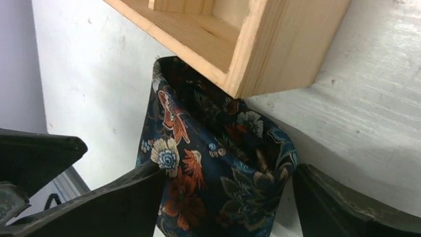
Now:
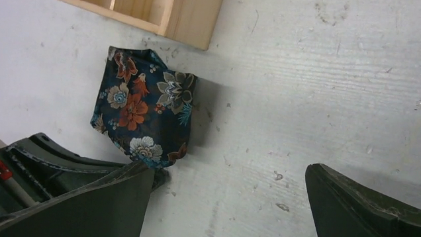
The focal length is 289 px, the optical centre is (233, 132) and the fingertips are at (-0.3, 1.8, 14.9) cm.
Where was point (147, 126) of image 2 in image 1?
[204, 234]
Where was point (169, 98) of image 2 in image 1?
[242, 210]
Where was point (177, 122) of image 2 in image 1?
out of view
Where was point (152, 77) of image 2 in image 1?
[213, 165]
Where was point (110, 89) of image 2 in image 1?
[155, 143]
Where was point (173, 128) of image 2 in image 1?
out of view
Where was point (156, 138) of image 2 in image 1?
out of view
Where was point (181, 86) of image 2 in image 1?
[264, 195]
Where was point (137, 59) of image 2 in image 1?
[189, 124]
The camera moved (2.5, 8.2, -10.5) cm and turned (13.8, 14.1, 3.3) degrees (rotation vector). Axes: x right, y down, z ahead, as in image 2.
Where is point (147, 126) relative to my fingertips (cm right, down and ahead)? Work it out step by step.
Match in image 1: (204, 234)
Lens distortion: small
With the camera's turn undone = (204, 234) rotated by (-13.8, -14.1, -3.3) degrees = (129, 335)
Disparity in y = 335 - 126 = 209 px
Pixels from centre = 335 - 132 = 203 px
Depth = (focal length * move down - pixels from centre * move ahead) / disparity = (289 * 8.2 - 203 * (-10.5)) / 209 = (2369.8 - (-2131.5)) / 209 = 4501.3 / 209 = 21.5 cm
Right of the camera = (x - centre x) * depth / focal length = (147 - 233) * 21.5 / 289 = -6.4 cm
Down from the camera = (y - centre y) * depth / focal length = (126 - 132) * 21.5 / 289 = -0.4 cm
Offset = (right, down, depth) - fingertips = (-6.4, -0.4, 21.5) - (-0.3, 1.8, 14.9) = (-6.1, -2.2, 6.6) cm
Would closing now pinch that exact spot? no
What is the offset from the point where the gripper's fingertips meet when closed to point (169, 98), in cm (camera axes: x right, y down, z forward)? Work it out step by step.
Match in image 1: (242, 210)
Lens distortion: small
With the camera's turn undone = (242, 210) rotated by (-13.8, -14.1, -3.3) degrees = (174, 296)
Disparity in y = 296 - 98 = 198 px
Pixels from centre = 296 - 132 = 164 px
Depth = (focal length * move down - pixels from centre * move ahead) / disparity = (289 * 8.2 - 164 * (-10.5)) / 198 = (2369.8 - (-1722)) / 198 = 4091.8 / 198 = 20.7 cm
Right of the camera = (x - centre x) * depth / focal length = (169 - 233) * 20.7 / 289 = -4.6 cm
Down from the camera = (y - centre y) * depth / focal length = (98 - 132) * 20.7 / 289 = -2.4 cm
Offset = (right, down, depth) - fingertips = (-4.6, -2.4, 20.7) - (-0.3, 1.8, 14.9) = (-4.3, -4.2, 5.8) cm
Would closing now pinch that exact spot? no
